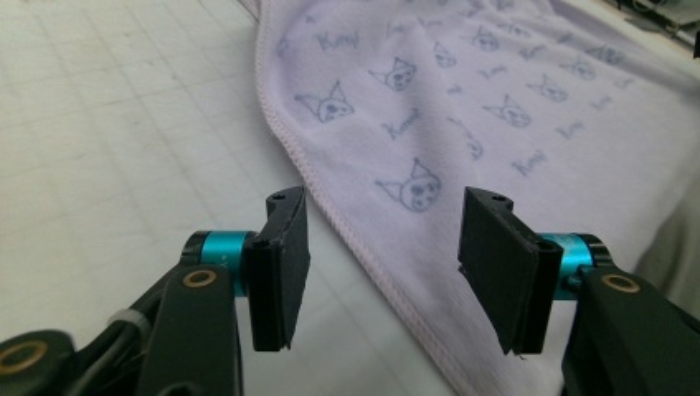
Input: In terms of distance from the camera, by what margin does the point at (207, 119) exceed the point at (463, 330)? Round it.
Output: 3 cm
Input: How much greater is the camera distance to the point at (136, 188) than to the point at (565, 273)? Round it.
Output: 6 cm
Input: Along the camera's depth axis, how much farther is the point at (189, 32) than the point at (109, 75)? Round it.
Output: 3 cm
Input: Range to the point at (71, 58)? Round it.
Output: 16 cm
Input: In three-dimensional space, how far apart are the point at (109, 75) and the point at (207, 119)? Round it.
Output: 5 cm
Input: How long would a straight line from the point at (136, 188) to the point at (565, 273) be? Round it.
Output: 13 cm
